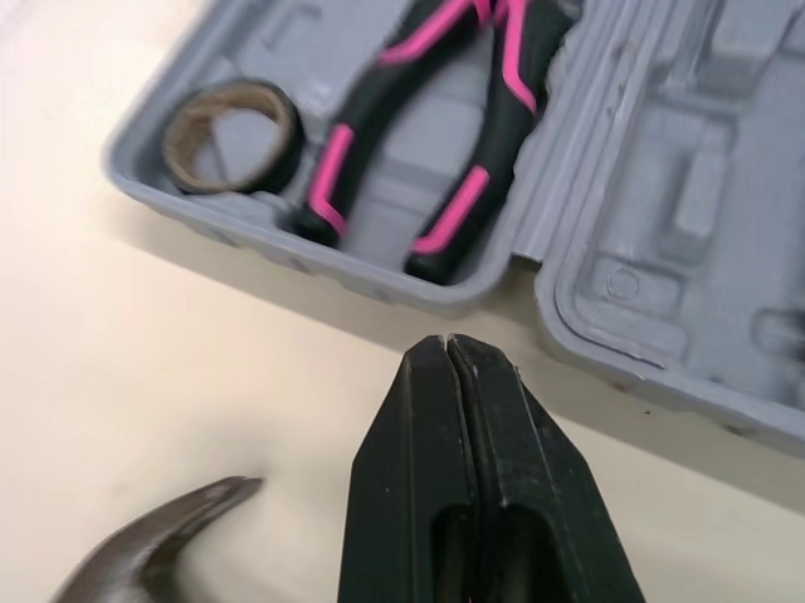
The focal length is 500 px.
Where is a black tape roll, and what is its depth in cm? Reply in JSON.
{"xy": [189, 131], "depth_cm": 15.0}
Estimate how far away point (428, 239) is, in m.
0.121
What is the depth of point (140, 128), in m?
0.145
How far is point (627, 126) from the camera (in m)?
0.125
